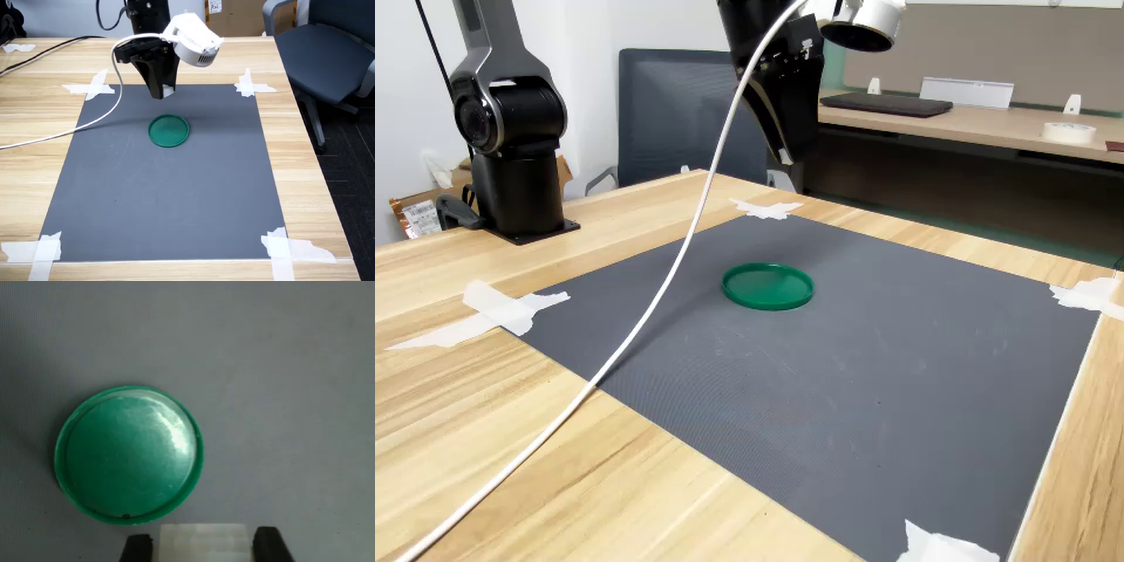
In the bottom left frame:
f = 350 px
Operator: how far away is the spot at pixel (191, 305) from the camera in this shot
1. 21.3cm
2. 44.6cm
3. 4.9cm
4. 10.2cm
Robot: 1
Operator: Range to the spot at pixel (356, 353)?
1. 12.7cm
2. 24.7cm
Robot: 2
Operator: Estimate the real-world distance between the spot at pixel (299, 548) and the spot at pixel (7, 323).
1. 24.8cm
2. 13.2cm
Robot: 1
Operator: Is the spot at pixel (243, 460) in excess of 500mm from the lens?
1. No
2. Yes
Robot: 1
